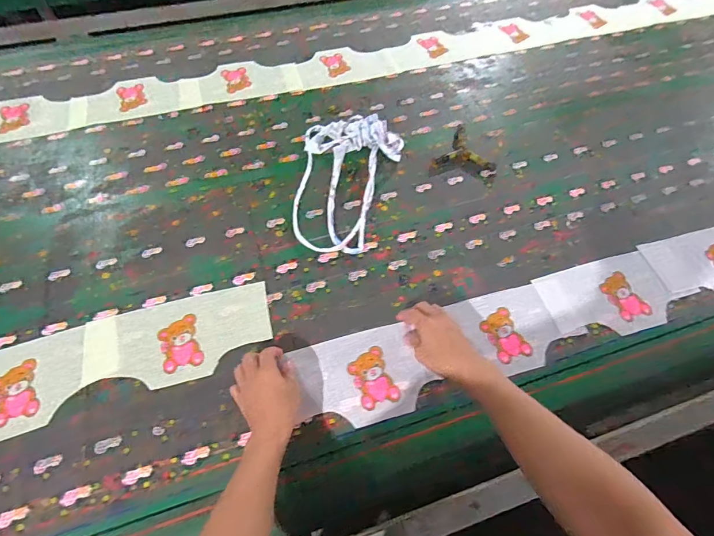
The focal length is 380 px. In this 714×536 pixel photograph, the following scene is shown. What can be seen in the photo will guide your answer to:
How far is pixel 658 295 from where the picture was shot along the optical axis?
0.667 m

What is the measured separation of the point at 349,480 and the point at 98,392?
393mm

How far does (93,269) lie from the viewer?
0.660 meters

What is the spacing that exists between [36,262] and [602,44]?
139.3cm

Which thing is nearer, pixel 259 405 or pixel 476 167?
pixel 259 405

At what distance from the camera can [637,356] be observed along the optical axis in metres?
0.616

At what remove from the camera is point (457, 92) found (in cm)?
90.0

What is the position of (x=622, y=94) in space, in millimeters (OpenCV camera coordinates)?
(626, -408, 892)

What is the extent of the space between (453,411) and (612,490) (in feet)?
0.746

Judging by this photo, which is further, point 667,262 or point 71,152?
point 71,152

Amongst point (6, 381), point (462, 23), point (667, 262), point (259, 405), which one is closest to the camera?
point (259, 405)

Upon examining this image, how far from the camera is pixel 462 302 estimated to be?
2.149 ft

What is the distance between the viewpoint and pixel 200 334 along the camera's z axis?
0.609 m

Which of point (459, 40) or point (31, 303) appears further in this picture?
point (459, 40)

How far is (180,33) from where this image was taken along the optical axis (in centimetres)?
98.9

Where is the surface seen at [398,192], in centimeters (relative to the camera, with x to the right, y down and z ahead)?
(8.3, -15.4, 76.2)

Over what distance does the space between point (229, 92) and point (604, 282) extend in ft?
2.915

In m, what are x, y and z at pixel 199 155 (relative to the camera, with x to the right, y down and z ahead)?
(-0.329, -0.236, 0.785)

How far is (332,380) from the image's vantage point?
584 mm

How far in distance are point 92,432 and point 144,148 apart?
0.557m

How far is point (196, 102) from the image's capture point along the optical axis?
862 millimetres

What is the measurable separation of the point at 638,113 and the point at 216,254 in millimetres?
986

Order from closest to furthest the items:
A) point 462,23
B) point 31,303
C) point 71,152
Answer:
point 31,303 → point 71,152 → point 462,23
